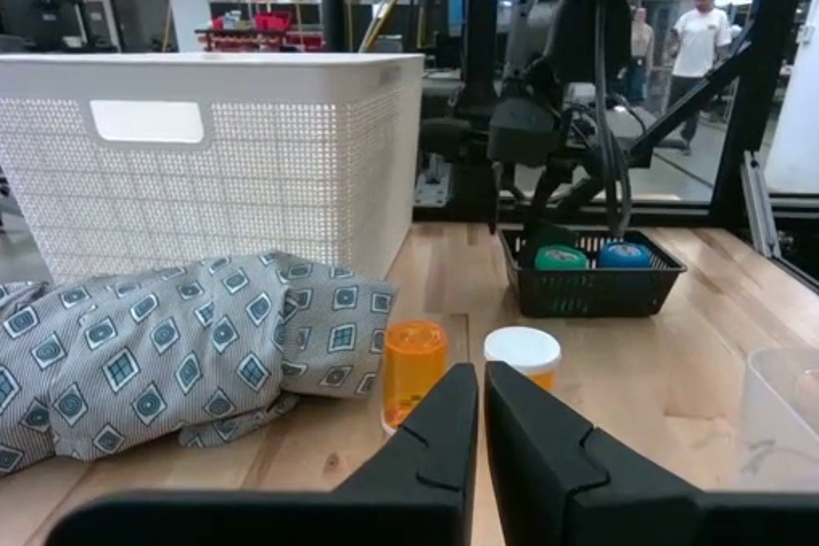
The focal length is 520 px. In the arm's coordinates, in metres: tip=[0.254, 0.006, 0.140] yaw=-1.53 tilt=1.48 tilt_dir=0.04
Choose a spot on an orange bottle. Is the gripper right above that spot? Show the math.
Orange bottle: pixel (415, 364)
Where the gripper would land: below the picture
Error right in the picture ≈ -0.022 m
Error up in the picture ≈ 0.173 m
Picture right, in the arm's axes = (cos(yaw), sin(yaw)) = (cos(-1.53), sin(-1.53)) = (0.041, -0.999)
Picture up, in the arm's axes = (-sin(yaw), cos(yaw)) = (0.999, 0.041)
Move = error right × picture right + error up × picture up = -0.022 × (0.041, -0.999) + 0.173 × (0.999, 0.041) = (0.172, 0.029) m
Goal = tip + move = (0.254, 0.006) + (0.172, 0.029) = (0.426, 0.035) m
Length of the move = √(0.172² + 0.029²) = 0.174 m
Lined up (within 0.02 m)? 0.174 ≥ 0.02, so no
